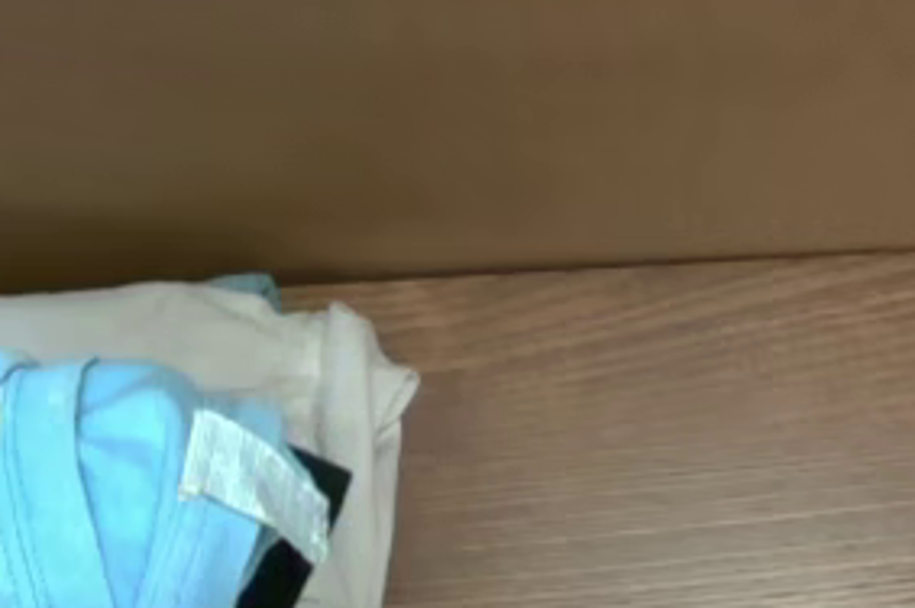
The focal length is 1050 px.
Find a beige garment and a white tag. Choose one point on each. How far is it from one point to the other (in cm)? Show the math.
Beige garment: at (302, 363), depth ≈ 38.4 cm
White tag: at (247, 477), depth ≈ 27.7 cm
Offset in the image plane ≈ 3.5 cm
Depth offset = 38.4 - 27.7 = 10.7 cm
Total distance = sqrt(offset in the image plane^2 + depth offset^2) = sqrt(3.5^2 + 10.7^2) = 11.3 cm
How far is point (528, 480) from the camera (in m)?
0.443
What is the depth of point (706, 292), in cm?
47.9
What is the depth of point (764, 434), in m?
0.455
